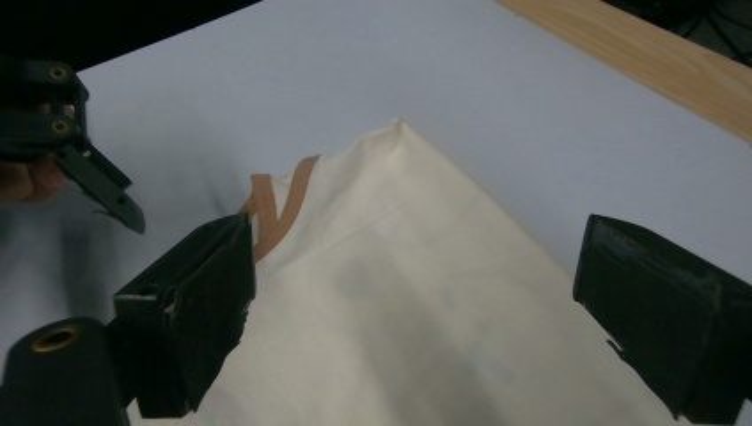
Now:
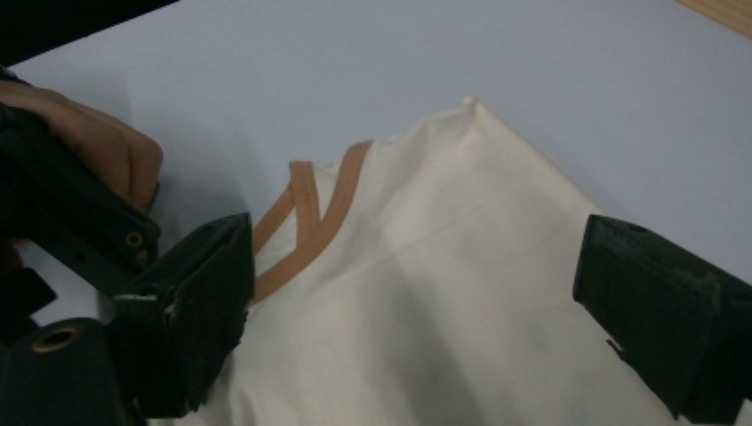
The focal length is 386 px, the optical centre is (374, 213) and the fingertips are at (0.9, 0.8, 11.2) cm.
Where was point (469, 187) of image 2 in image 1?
[397, 189]
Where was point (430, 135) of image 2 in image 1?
[366, 149]
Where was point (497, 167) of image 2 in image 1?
[420, 173]
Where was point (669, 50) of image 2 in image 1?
[557, 78]
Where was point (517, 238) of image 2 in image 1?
[433, 227]
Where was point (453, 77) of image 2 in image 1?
[384, 102]
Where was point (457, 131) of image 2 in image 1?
[388, 145]
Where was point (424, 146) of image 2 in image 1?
[362, 158]
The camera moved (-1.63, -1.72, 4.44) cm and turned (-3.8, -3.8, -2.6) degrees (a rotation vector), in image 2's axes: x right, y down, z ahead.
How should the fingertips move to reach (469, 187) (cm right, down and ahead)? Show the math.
Same point in image 1: (397, 189)
Lens distortion: small
Without the rotation = (397, 189) rotated by (3.8, 3.8, 2.6) degrees = (425, 165)
Parallax in x = 425 - 469 = -44 px
Pixels from centre = 425 - 374 = 51 px
Depth = (focal length * move right - pixels from centre * move ahead) / parallax = (386 * (-1.63) - 51 * 4.44) / (-44) = (-629.18 - 226.44) / (-44) = -855.62 / (-44) = 19.4 cm
Right of the camera = (x - centre x) * depth / focal length = (469 - 374) * 19.4 / 386 = 4.8 cm
Down from the camera = (y - centre y) * depth / focal length = (187 - 213) * 19.4 / 386 = -1.3 cm
From the fingertips = (right, down, depth) - fingertips = (4.8, -1.3, 19.4) - (0.9, 0.8, 11.2) = (3.9, -2.1, 8.2) cm
If I closed now, would that point be between the fingertips? no
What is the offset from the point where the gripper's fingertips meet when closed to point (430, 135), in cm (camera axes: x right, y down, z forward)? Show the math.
Same point in image 1: (366, 149)
Lens distortion: small
Without the rotation = (366, 149) rotated by (3.8, 3.8, 2.6) degrees = (395, 123)
Parallax in x = 395 - 430 = -35 px
Pixels from centre = 395 - 374 = 21 px
Depth = (focal length * move right - pixels from centre * move ahead) / parallax = (386 * (-1.63) - 21 * 4.44) / (-35) = (-629.18 - 93.24) / (-35) = -722.42 / (-35) = 20.6 cm
Right of the camera = (x - centre x) * depth / focal length = (430 - 374) * 20.6 / 386 = 3.0 cm
Down from the camera = (y - centre y) * depth / focal length = (135 - 213) * 20.6 / 386 = -4.2 cm
From the fingertips = (right, down, depth) - fingertips = (3.0, -4.2, 20.6) - (0.9, 0.8, 11.2) = (2.1, -5.0, 9.4) cm
If I closed now, would that point be between the fingertips? no
